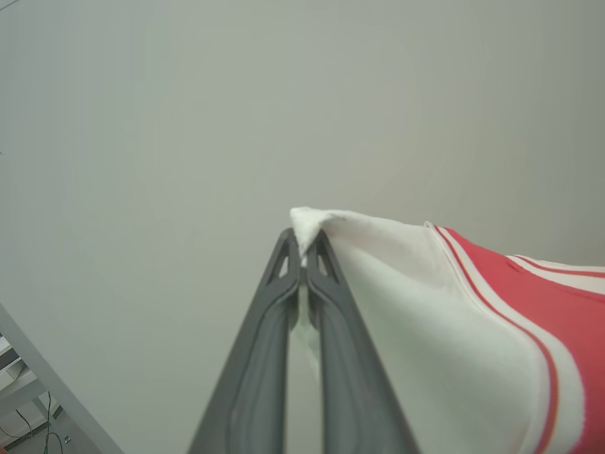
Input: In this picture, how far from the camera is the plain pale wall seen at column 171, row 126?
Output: 34.1 centimetres from the camera.
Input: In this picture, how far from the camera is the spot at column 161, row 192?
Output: 35.5 centimetres from the camera.
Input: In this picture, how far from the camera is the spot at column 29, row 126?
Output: 32.1 centimetres from the camera.
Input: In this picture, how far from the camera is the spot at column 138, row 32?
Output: 31.9 centimetres from the camera.
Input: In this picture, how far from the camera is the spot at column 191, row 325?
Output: 43.5 centimetres from the camera.
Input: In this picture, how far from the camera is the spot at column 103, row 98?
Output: 32.4 centimetres from the camera.
